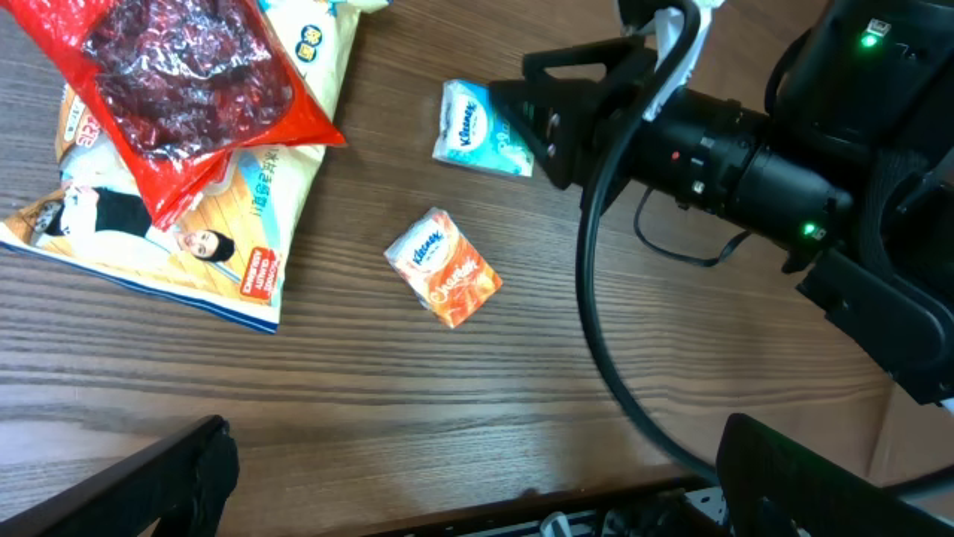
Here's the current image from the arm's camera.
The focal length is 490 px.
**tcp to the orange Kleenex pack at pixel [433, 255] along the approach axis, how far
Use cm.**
22.9 cm

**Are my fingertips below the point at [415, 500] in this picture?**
No

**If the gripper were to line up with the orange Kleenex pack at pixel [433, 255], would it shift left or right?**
Left

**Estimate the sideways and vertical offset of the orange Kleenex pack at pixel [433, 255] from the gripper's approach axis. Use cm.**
3.0 cm to the left / 6.4 cm down

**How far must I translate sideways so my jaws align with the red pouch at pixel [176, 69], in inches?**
5.5 in to the left

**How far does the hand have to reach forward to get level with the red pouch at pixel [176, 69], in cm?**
16.9 cm

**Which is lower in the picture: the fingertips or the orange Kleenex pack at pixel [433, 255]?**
The fingertips

